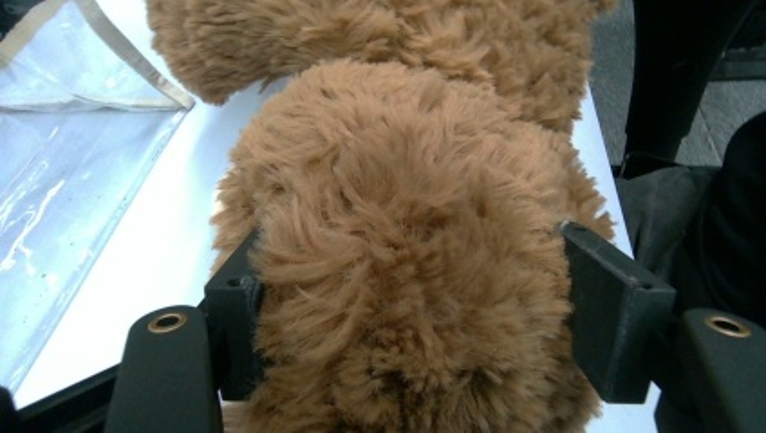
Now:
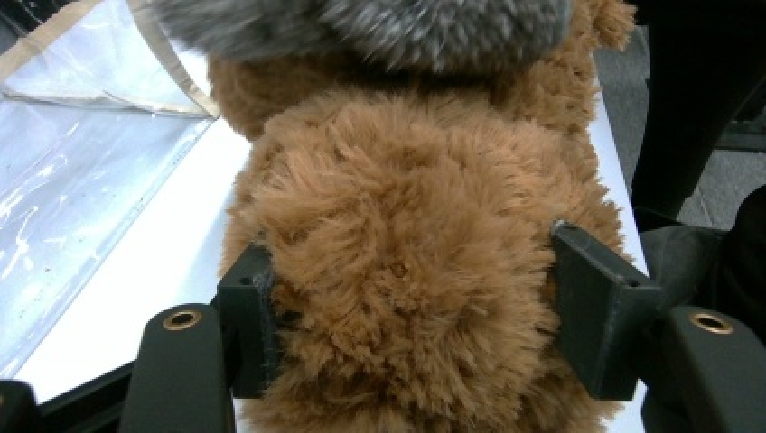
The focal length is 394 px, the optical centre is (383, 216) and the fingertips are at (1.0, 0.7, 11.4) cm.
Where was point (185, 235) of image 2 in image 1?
[171, 229]
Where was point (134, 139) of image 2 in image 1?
[113, 138]
